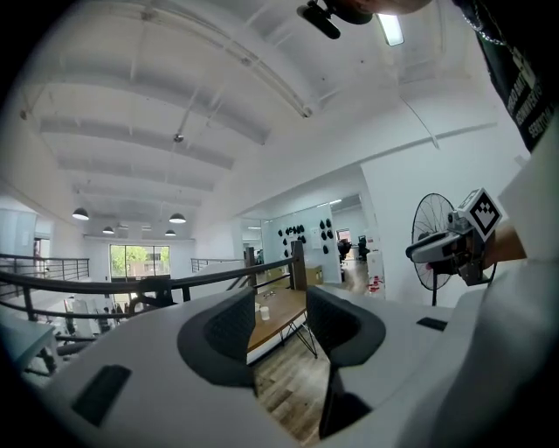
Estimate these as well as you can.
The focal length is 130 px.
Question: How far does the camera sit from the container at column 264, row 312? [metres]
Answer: 0.754 m.

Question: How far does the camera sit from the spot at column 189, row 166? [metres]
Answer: 3.246 m.

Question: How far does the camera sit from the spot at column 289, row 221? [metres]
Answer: 4.614 m.

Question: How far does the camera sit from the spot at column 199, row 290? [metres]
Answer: 1.992 m.

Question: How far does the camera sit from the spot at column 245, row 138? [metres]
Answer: 2.734 m.

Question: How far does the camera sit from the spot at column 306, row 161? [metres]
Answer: 2.006 m.

